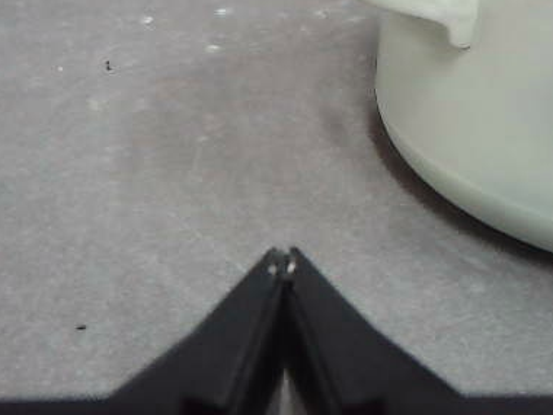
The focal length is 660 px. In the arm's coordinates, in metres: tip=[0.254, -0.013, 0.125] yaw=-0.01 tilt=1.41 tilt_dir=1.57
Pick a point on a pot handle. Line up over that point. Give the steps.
Pot handle: at (441, 0)
Spot straight below the gripper: below the picture
Gap right in the picture ≈ 0.060 m
Gap up in the picture ≈ 0.137 m
Picture right, in the arm's axes = (cos(yaw), sin(yaw)) = (cos(-0.01), sin(-0.01)) = (1.000, -0.010)
Picture up, in the arm's axes = (-sin(yaw), cos(yaw)) = (0.010, 1.000)
Move = gap right × picture right + gap up × picture up = 0.060 × (1.000, -0.010) + 0.137 × (0.010, 1.000) = (0.061, 0.136) m
Target = tip + move = (0.254, -0.013) + (0.061, 0.136) = (0.315, 0.123) m
Distance to move = √(0.061² + 0.136²) = 0.149 m
Lined up before the move (within 0.02 m)? 0.149 ≥ 0.02, so no
